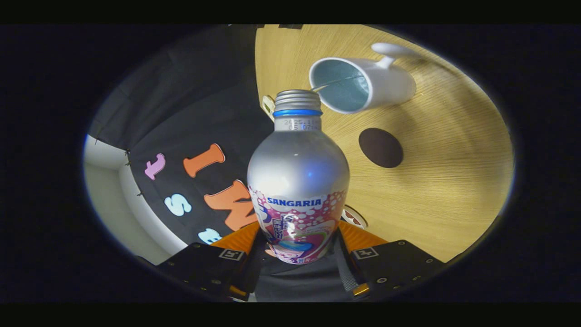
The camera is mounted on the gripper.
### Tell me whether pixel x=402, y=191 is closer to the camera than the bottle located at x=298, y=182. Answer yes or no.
No.

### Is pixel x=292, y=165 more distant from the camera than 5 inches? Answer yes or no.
No.

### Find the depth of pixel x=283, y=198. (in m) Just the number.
0.076

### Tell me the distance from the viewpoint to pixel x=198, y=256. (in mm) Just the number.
62

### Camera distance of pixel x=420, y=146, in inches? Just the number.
5.0

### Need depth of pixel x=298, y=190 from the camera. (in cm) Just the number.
7.4

